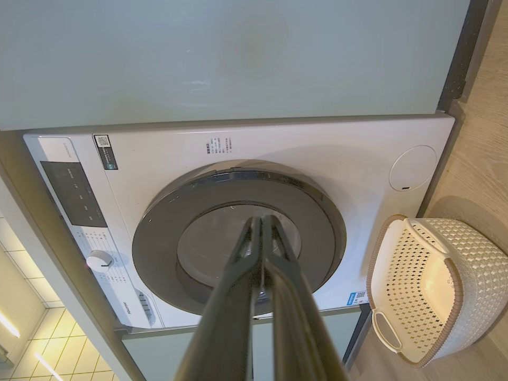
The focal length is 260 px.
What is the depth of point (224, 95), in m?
0.439
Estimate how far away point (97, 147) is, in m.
0.448
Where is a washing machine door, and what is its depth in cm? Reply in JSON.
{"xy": [165, 232], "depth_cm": 55.1}
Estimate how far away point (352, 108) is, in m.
0.482
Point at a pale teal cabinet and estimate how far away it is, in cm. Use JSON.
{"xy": [192, 52], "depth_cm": 39.9}
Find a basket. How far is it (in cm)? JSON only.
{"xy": [478, 264], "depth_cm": 42.3}
